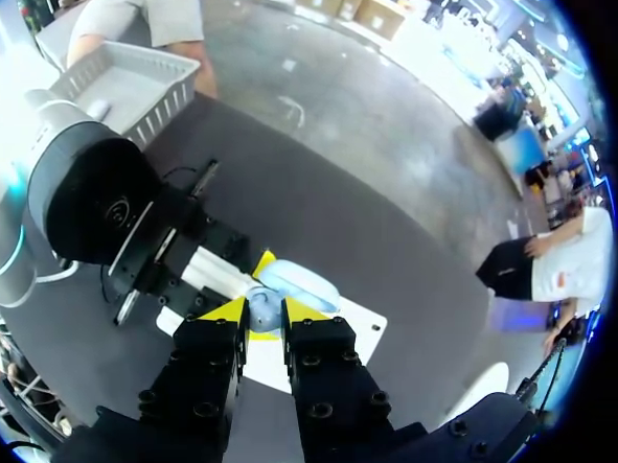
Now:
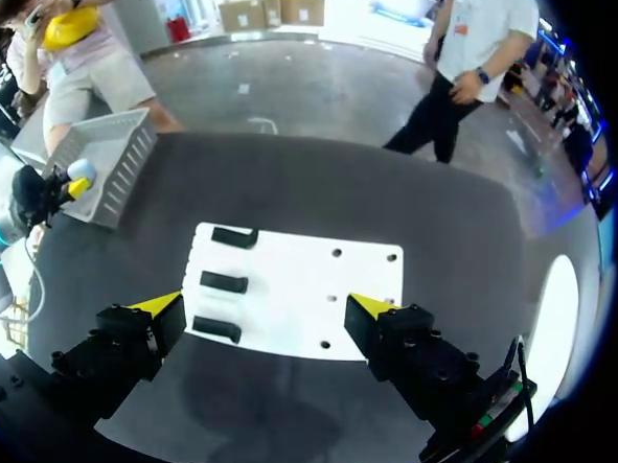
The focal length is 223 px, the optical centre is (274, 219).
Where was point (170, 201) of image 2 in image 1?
[186, 184]
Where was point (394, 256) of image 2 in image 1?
[378, 327]
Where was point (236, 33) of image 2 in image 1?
[303, 8]
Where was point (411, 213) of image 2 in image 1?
[407, 291]
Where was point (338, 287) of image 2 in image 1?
hidden
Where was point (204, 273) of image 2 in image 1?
[204, 288]
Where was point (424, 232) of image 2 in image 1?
[409, 311]
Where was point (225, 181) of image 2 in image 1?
[254, 188]
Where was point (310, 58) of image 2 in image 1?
[364, 65]
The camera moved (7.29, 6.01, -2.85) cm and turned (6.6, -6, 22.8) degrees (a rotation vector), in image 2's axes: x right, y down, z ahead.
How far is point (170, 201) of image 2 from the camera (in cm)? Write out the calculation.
In image 1: (186, 184)
Lens distortion: too large to triangulate
Depth by eye ≈ 33.5 cm
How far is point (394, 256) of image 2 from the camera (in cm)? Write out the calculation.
In image 1: (378, 327)
Lens distortion: too large to triangulate
Depth by eye ≈ 26.8 cm
